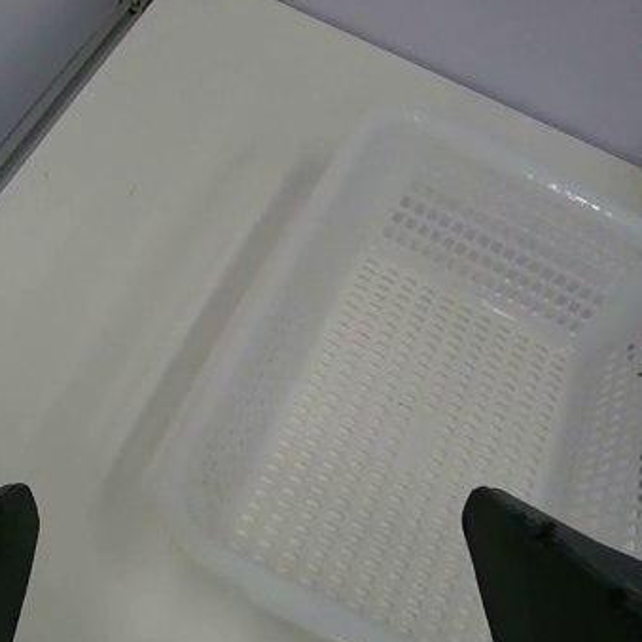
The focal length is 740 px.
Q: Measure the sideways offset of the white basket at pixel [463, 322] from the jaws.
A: That's 14.6 cm to the right.
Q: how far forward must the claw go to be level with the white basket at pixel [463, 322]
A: About 32.6 cm.
